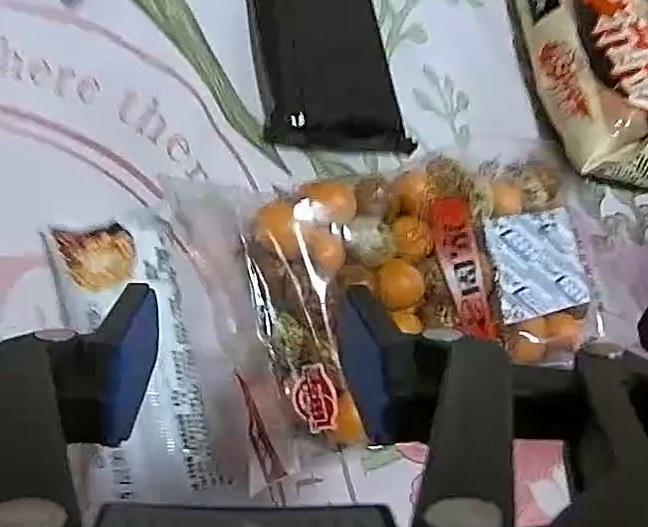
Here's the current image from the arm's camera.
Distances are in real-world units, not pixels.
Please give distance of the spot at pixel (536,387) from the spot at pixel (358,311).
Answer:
It's about 46 millimeters.
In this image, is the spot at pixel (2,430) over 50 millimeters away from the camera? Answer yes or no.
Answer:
Yes.
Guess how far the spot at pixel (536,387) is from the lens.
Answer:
Around 101 millimeters.
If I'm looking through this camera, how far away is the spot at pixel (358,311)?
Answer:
Roughly 139 millimeters.
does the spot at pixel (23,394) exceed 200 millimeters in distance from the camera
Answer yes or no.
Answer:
No.
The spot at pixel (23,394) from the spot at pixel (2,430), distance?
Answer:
It comes to 9 millimeters.
